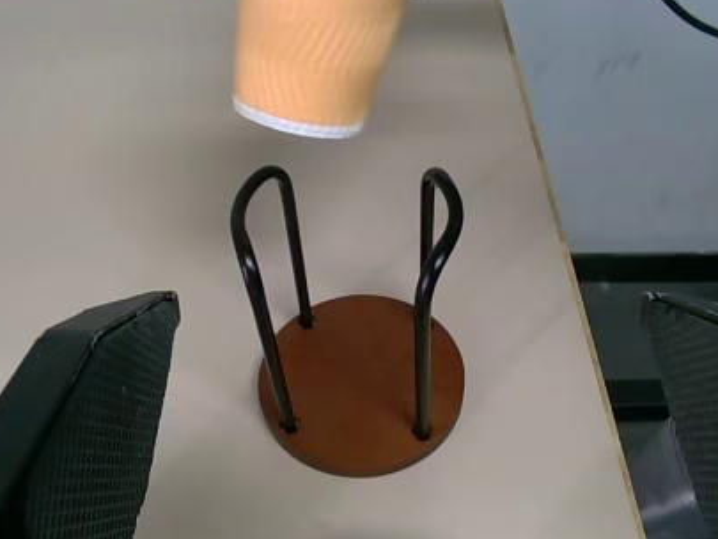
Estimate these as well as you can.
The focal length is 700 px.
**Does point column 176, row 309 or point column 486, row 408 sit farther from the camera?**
point column 486, row 408

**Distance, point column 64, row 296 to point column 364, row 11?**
approximately 24.8 cm

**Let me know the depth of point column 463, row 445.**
approximately 33.3 cm

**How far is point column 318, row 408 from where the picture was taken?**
approximately 34.3 cm

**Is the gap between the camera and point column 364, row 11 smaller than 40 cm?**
yes

